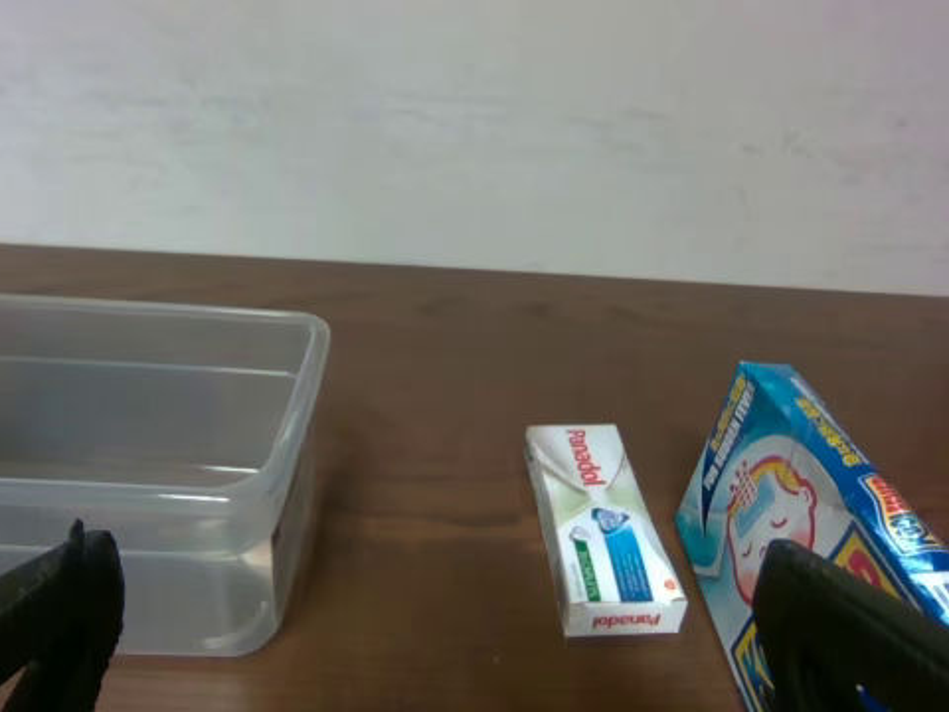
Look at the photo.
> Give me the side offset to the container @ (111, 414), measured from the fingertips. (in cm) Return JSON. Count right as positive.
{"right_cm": -17.4}
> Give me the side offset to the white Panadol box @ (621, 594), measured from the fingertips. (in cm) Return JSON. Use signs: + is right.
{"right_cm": 7.7}
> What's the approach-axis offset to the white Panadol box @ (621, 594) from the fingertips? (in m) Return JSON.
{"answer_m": 0.133}
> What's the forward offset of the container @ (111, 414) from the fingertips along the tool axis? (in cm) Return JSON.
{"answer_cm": 22.2}
